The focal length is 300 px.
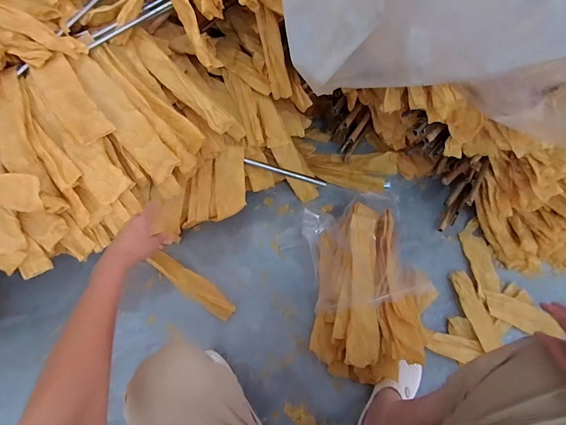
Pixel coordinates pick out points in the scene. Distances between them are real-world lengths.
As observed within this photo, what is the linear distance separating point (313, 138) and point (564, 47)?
0.658 m

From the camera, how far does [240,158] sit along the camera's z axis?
827 millimetres

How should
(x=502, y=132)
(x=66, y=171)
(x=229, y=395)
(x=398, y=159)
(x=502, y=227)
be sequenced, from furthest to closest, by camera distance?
(x=398, y=159), (x=502, y=227), (x=502, y=132), (x=66, y=171), (x=229, y=395)

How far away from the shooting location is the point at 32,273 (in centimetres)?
62.9

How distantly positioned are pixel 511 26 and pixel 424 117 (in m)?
0.260

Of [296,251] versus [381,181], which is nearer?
[296,251]

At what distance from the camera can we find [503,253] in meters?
0.882

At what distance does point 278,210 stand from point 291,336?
367mm

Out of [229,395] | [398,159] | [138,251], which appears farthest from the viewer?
[398,159]

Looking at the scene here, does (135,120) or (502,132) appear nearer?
(135,120)

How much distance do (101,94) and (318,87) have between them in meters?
0.452

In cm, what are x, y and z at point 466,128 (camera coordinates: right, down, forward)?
(45.2, -20.7, 75.2)

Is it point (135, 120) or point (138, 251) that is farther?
point (135, 120)

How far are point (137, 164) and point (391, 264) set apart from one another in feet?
2.083

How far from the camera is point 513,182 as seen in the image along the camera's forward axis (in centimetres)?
82.0

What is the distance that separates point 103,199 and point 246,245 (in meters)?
0.421

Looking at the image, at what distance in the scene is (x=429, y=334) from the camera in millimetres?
784

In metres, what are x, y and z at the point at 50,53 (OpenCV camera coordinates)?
(-0.478, -0.327, 0.627)

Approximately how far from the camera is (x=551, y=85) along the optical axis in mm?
554

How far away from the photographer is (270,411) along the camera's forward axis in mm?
715

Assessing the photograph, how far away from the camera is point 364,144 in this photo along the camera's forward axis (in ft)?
3.631

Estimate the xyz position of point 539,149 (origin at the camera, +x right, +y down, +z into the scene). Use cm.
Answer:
(61.3, -15.1, 72.8)

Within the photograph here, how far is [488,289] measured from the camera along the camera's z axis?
0.832m
